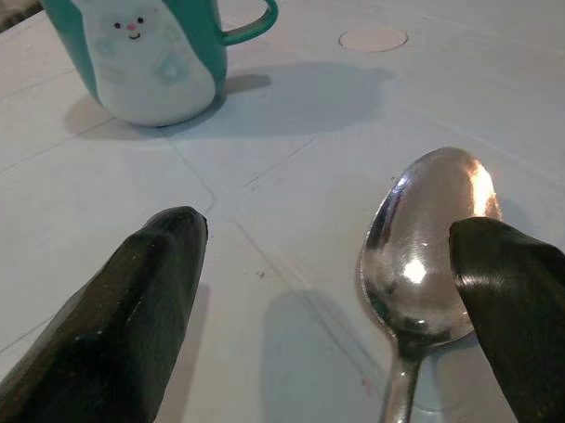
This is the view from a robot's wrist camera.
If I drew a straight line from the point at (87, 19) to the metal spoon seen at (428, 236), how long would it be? The straight-line distance between the point at (87, 19) and the metal spoon seen at (428, 236) is 15.9 centimeters.
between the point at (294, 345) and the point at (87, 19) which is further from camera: Of the point at (294, 345) and the point at (87, 19), the camera is farther from the point at (87, 19).
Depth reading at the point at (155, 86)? From the look of it, the point at (155, 86) is 18.1 centimeters from the camera.
